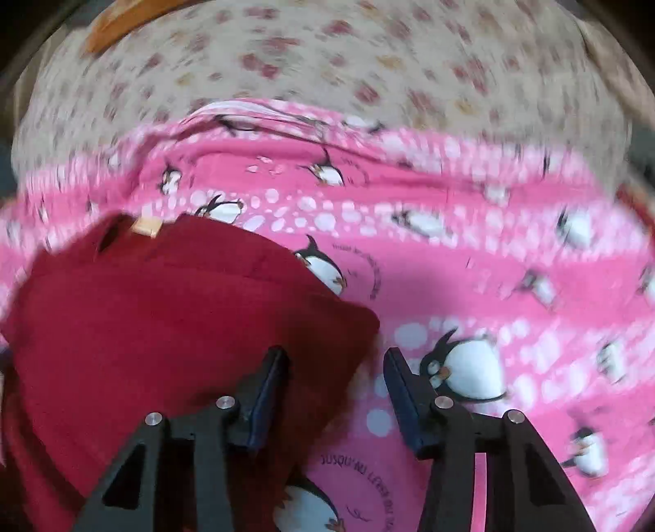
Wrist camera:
closest to lens, the blanket at column 491, row 286 or the spot at pixel column 399, row 152 = blanket at column 491, row 286
measured distance the spot at pixel column 520, row 370 to the spot at pixel column 465, row 342 (meters) = 0.044
measured depth of the garment at column 163, row 327 (meters) = 0.111
